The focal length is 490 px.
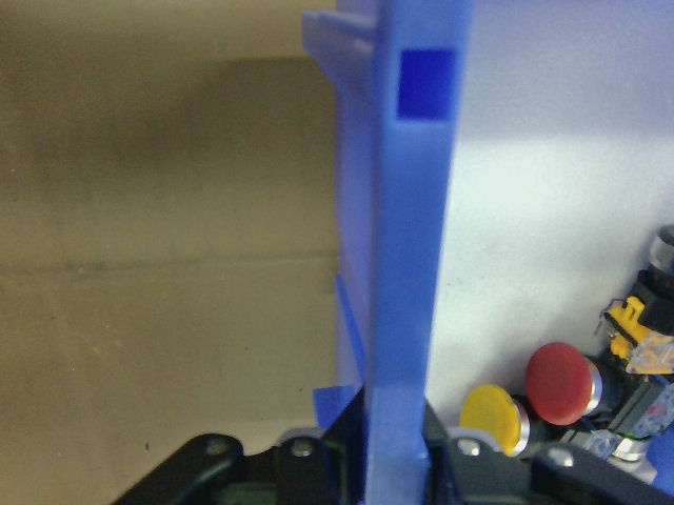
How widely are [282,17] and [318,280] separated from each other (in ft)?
0.475

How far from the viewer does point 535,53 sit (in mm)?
247

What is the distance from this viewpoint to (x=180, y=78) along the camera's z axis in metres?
0.249

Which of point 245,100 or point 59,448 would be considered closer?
point 245,100

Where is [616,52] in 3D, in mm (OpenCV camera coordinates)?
(142, -104, 251)

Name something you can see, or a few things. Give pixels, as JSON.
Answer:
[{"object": "box wall", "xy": [405, 316]}]

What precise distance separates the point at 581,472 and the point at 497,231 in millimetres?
195

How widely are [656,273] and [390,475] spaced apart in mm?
240

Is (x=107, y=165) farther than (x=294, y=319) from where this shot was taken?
No

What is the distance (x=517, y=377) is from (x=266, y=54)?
0.252 m

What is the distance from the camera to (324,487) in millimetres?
99

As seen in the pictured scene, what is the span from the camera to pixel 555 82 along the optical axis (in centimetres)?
25.4

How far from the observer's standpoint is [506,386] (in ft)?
1.072

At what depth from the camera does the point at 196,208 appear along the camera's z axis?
0.273m

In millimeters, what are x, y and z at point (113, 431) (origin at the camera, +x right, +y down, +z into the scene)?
(-147, 116, 314)

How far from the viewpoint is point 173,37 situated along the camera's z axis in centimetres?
24.3

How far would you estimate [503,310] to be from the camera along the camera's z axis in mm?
303
